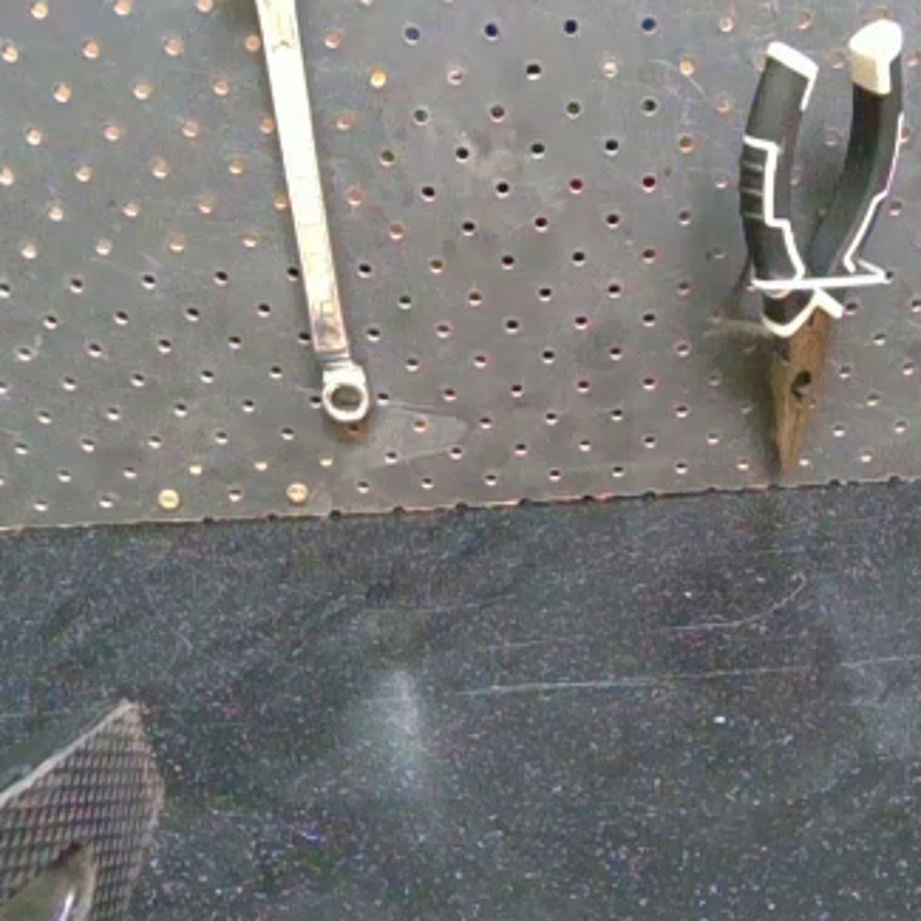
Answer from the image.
- lateral/vertical alignment correction for the pegboard located at 539,185
[A] 3 cm right, then 0 cm up [B] 3 cm left, then 0 cm up
- [B] 3 cm left, then 0 cm up
- would 60 cm of forward travel leave the gripper short of the pegboard located at 539,185
[A] Yes [B] No
- [B] No
